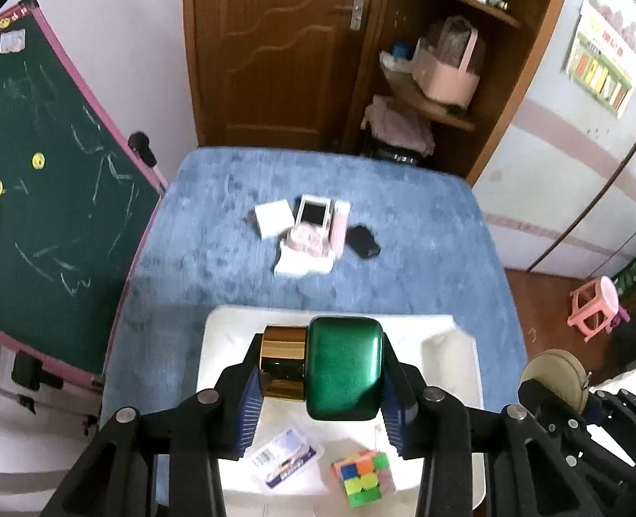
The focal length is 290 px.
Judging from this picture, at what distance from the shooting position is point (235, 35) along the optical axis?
990 millimetres

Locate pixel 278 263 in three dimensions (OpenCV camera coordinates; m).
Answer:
(-0.057, 0.007, 0.413)

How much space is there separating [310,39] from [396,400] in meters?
1.407

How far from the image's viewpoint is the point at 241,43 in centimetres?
103.1

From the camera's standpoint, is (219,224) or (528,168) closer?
(219,224)

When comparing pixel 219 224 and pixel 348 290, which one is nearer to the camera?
pixel 348 290

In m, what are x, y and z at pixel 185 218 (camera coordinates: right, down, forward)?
(-0.231, -0.072, 0.462)

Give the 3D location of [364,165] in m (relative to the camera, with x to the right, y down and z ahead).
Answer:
(0.099, -0.200, 0.591)

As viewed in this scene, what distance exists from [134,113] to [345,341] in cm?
115.2

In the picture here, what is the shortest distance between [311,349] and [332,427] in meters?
0.282

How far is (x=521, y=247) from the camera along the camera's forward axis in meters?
1.193

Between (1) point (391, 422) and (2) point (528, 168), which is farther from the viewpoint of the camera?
(2) point (528, 168)

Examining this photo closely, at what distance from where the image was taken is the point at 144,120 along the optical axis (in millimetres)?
891

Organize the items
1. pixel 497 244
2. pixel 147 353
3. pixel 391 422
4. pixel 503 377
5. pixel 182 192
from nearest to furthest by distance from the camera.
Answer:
pixel 391 422 → pixel 147 353 → pixel 503 377 → pixel 182 192 → pixel 497 244

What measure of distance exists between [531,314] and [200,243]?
1.586m

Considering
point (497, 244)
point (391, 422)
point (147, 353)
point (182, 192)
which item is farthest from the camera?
point (497, 244)

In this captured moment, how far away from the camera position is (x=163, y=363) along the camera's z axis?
12.80 inches

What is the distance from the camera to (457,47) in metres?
0.643

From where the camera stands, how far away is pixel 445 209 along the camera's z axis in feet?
1.793

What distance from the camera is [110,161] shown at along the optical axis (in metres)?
0.476

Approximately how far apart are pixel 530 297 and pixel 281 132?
1.674 m

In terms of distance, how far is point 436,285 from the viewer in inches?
17.39

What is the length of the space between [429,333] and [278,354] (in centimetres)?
31.2
